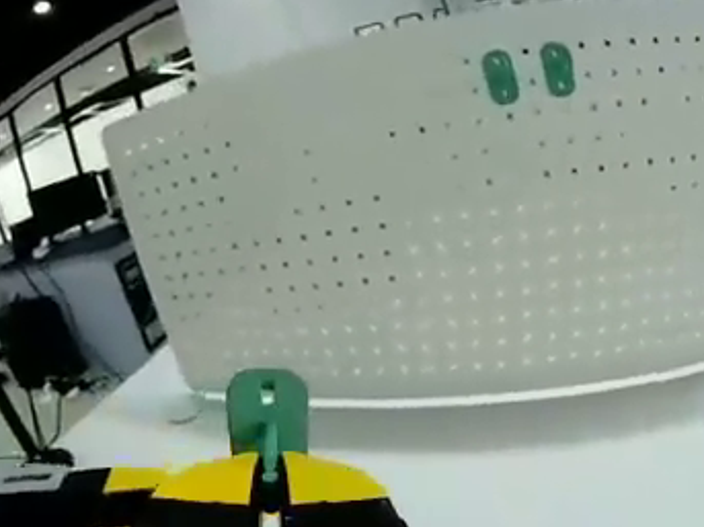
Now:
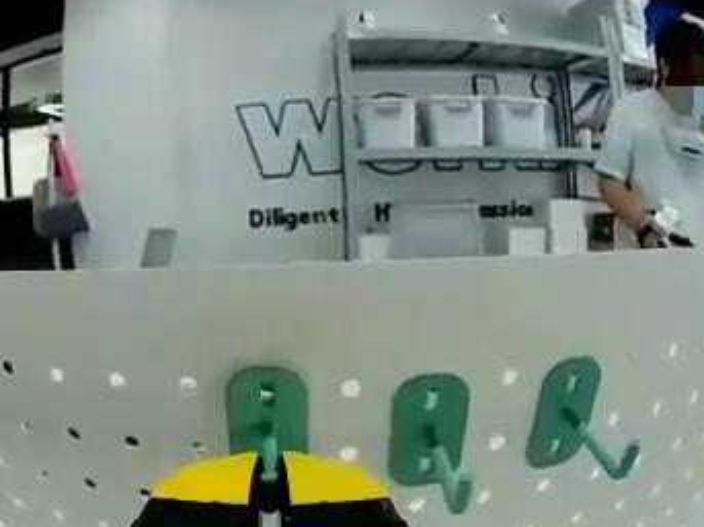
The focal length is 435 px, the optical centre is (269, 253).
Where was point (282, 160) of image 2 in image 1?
hidden
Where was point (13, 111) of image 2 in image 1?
[139, 75]
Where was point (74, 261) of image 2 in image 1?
hidden
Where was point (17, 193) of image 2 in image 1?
hidden
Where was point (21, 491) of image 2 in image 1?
[319, 169]
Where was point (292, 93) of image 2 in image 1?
[401, 9]
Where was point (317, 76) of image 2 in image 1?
out of view
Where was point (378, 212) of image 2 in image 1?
hidden
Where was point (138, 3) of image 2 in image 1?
out of view
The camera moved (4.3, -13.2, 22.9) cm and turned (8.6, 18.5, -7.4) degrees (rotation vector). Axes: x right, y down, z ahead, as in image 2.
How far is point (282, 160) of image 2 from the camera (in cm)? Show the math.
In image 1: hidden, so can't triangulate
Estimated depth ≈ 249.6 cm
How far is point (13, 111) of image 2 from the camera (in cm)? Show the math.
In image 1: (139, 75)
Lens distortion: too large to triangulate
Estimated depth ≈ 312.7 cm
